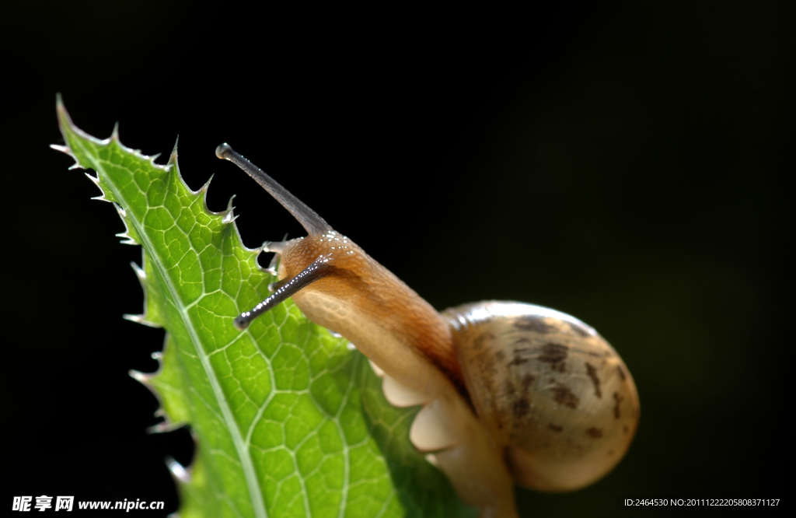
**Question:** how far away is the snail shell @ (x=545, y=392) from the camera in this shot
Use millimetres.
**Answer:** 59 millimetres from the camera.

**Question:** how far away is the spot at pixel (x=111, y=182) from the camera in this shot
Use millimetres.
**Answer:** 45 millimetres from the camera.

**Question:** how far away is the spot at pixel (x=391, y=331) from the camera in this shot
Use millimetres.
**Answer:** 60 millimetres from the camera.

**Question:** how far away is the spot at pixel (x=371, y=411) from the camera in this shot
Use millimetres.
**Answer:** 51 millimetres from the camera.

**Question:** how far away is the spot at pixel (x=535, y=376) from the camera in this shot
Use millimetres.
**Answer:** 59 millimetres from the camera.

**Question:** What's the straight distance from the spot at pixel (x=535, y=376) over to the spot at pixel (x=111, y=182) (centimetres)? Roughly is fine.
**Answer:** Around 3 centimetres.

